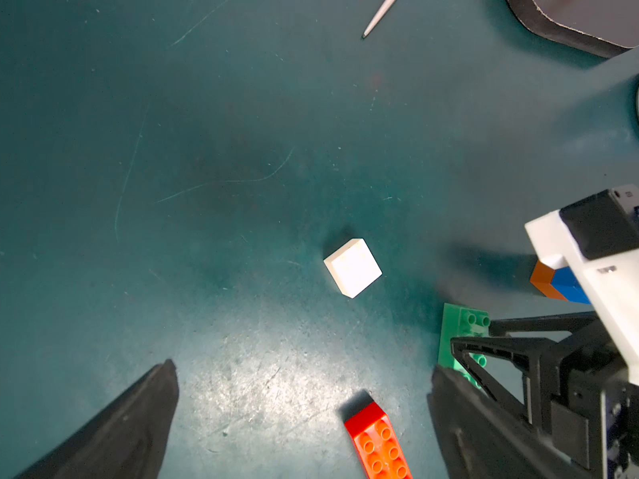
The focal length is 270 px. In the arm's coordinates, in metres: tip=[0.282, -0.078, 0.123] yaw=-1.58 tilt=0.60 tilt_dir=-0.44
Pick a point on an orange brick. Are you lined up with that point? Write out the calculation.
Orange brick: pixel (370, 430)
Where the gripper would land if lowered straight down: (264, 314)
Gap right in the picture ≈ 0.079 m
Gap up in the picture ≈ -0.082 m
Picture right, in the arm's axes = (cos(yaw), sin(yaw)) = (cos(-1.58), sin(-1.58)) = (-0.009, -1.000)
Picture up, in the arm's axes = (-sin(yaw), cos(yaw)) = (1.000, -0.009)
Move = gap right × picture right + gap up × picture up = 0.079 × (-0.009, -1.000) + (-0.082) × (1.000, -0.009) = (-0.083, -0.078) m
Goal = tip + move = (0.282, -0.078) + (-0.083, -0.078) = (0.199, -0.156) m
Distance to move = √((-0.083)² + (-0.078)²) = 0.114 m
Lined up (within 0.02 m)? 0.114 ≥ 0.02, so no
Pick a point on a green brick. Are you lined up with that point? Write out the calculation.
Green brick: pixel (466, 321)
Where the gripper would land if lowered straight down: (264, 314)
Gap right in the picture ≈ 0.168 m
Gap up in the picture ≈ -0.011 m
Picture right, in the arm's axes = (cos(yaw), sin(yaw)) = (cos(-1.58), sin(-1.58)) = (-0.009, -1.000)
Picture up, in the arm's axes = (-sin(yaw), cos(yaw)) = (1.000, -0.009)
Move = gap right × picture right + gap up × picture up = 0.168 × (-0.009, -1.000) + (-0.011) × (1.000, -0.009) = (-0.013, -0.168) m
Goal = tip + move = (0.282, -0.078) + (-0.013, -0.168) = (0.269, -0.246) m
Distance to move = √((-0.013)² + (-0.168)²) = 0.169 m
Lined up (within 0.02 m)? 0.169 ≥ 0.02, so no
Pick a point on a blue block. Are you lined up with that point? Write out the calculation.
Blue block: pixel (564, 282)
Where the gripper would land if lowered straight down: (264, 314)
Gap right in the picture ≈ 0.274 m
Gap up in the picture ≈ 0.018 m
Picture right, in the arm's axes = (cos(yaw), sin(yaw)) = (cos(-1.58), sin(-1.58)) = (-0.009, -1.000)
Picture up, in the arm's axes = (-sin(yaw), cos(yaw)) = (1.000, -0.009)
Move = gap right × picture right + gap up × picture up = 0.274 × (-0.009, -1.000) + 0.018 × (1.000, -0.009) = (0.016, -0.274) m
Goal = tip + move = (0.282, -0.078) + (0.016, -0.274) = (0.298, -0.352) m
Distance to move = √(0.016² + (-0.274)²) = 0.274 m
Lined up (within 0.02 m)? 0.274 ≥ 0.02, so no
